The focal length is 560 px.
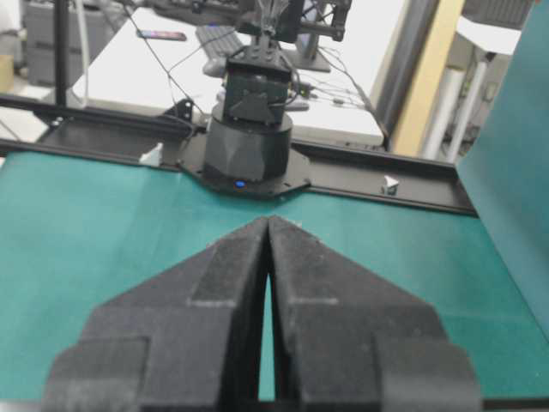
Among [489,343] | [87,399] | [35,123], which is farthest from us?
[35,123]

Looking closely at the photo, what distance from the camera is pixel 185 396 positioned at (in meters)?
0.078

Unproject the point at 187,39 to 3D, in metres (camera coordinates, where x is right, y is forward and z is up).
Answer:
(-0.214, 1.431, 0.447)

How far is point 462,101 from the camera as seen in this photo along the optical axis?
2169 mm

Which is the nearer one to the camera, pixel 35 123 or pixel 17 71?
pixel 35 123

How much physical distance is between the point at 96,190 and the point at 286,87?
0.285 m

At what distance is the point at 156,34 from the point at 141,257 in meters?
0.935

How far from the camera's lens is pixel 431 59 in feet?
6.521

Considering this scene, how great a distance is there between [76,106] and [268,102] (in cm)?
36.9

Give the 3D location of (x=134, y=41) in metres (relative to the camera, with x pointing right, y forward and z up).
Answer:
(-0.328, 1.340, 0.415)

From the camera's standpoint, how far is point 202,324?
0.083m

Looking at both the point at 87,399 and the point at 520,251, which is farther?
the point at 520,251

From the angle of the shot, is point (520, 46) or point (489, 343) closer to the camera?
point (489, 343)

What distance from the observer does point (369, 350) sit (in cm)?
7.9

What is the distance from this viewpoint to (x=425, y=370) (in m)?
0.078

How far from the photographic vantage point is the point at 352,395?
0.078 metres

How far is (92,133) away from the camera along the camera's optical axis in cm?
86.2

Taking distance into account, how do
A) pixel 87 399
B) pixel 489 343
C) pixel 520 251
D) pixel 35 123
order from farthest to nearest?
pixel 35 123 → pixel 520 251 → pixel 489 343 → pixel 87 399

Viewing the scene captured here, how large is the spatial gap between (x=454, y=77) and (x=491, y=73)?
20.5 cm

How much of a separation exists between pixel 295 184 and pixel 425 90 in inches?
55.80

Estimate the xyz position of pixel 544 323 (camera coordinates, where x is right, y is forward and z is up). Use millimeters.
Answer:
(311, 631, -124)

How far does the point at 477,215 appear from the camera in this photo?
837mm

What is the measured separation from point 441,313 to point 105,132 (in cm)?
56.7
